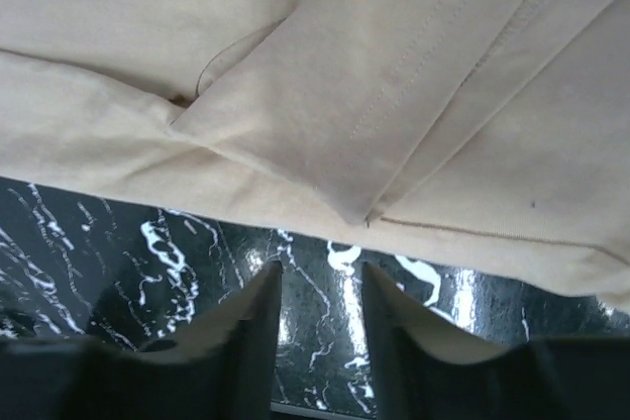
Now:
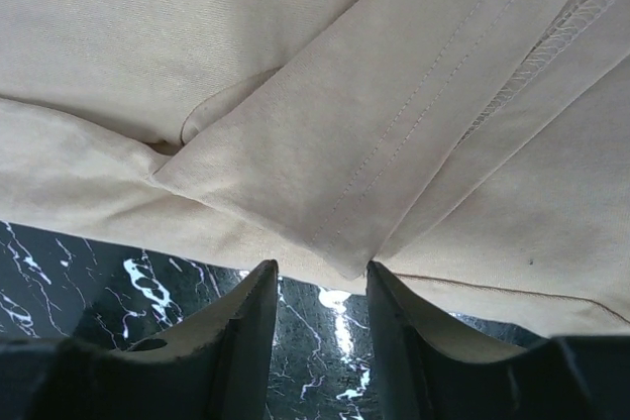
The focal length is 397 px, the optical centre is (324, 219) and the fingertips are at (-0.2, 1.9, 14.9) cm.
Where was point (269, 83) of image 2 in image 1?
[279, 28]
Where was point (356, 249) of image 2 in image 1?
[361, 193]
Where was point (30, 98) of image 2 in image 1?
[56, 57]
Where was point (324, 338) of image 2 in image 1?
[333, 302]
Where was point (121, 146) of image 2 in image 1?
[141, 99]
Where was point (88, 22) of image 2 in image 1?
out of view
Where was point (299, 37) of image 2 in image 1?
out of view
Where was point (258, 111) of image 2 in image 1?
[270, 56]
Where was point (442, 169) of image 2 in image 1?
[445, 111]
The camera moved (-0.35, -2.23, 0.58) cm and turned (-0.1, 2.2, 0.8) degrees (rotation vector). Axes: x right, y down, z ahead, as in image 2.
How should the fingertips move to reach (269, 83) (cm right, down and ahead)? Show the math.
Same point in image 1: (279, 28)
Lens distortion: small
Corrected for the turn = (279, 28) rotated by (0.1, -2.2, -0.8) degrees = (261, 27)
Disparity in y = 27 - 83 = -56 px
Pixels from centre = 27 - 219 = -192 px
Depth = (focal length * move down - pixels from centre * move ahead) / disparity = (397 * (-2.23) - (-192) * 0.58) / (-56) = (-885.31 - (-111.36)) / (-56) = -773.95 / (-56) = 13.8 cm
Right of the camera = (x - centre x) * depth / focal length = (269 - 324) * 13.8 / 397 = -1.9 cm
Down from the camera = (y - centre y) * depth / focal length = (83 - 219) * 13.8 / 397 = -4.7 cm
From the fingertips = (right, down, depth) - fingertips = (-1.9, -4.7, 13.8) - (-0.2, 1.9, 14.9) = (-1.7, -6.6, -1.1) cm
Between the fingers? no
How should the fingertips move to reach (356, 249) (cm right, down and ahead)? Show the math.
Same point in image 1: (361, 193)
Lens distortion: small
Corrected for the turn = (361, 193) rotated by (0.1, -2.2, -0.8) degrees = (345, 192)
Disparity in y = 192 - 249 = -57 px
Pixels from centre = 192 - 219 = -27 px
Depth = (focal length * move down - pixels from centre * move ahead) / disparity = (397 * (-2.23) - (-27) * 0.58) / (-57) = (-885.31 - (-15.66)) / (-57) = -869.65 / (-57) = 15.3 cm
Right of the camera = (x - centre x) * depth / focal length = (356 - 324) * 15.3 / 397 = 1.2 cm
Down from the camera = (y - centre y) * depth / focal length = (249 - 219) * 15.3 / 397 = 1.2 cm
From the fingertips = (right, down, depth) - fingertips = (1.2, 1.2, 15.3) - (-0.2, 1.9, 14.9) = (1.4, -0.7, 0.4) cm
Between the fingers? maybe
